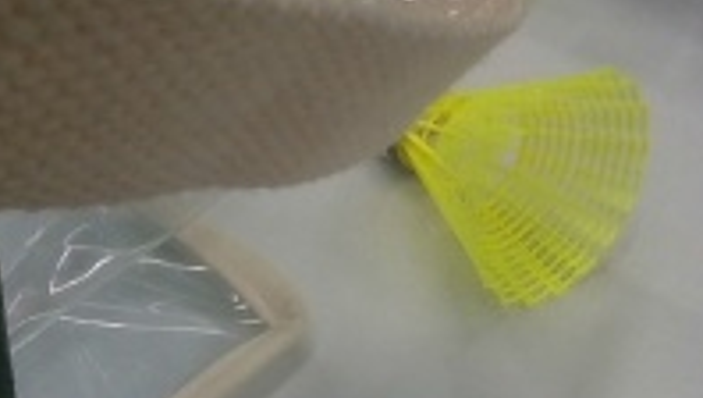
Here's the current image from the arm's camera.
Depth reading at the point at (701, 385) (centimetres)? 20.6
Which object has the greater depth, the point at (541, 357) or the point at (314, 69)? point at (541, 357)
How far into the scene is the point at (623, 158), counting from the camera (centimetres)? 22.5
